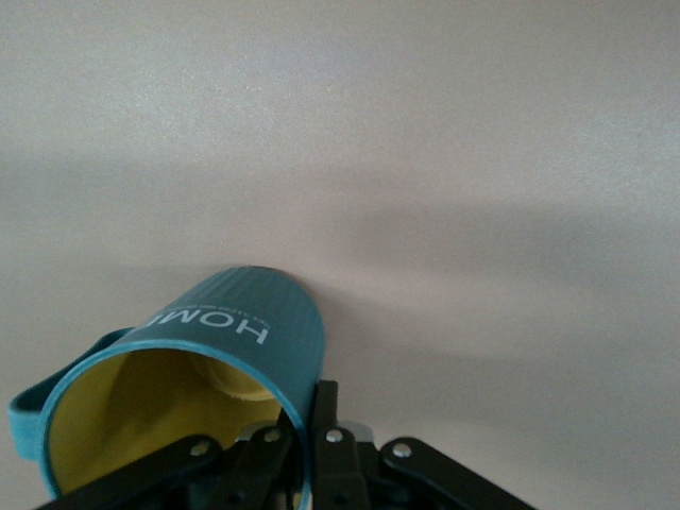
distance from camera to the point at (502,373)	0.21 metres
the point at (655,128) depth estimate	0.18 metres
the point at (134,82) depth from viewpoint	0.19 metres
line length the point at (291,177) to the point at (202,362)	0.10 metres
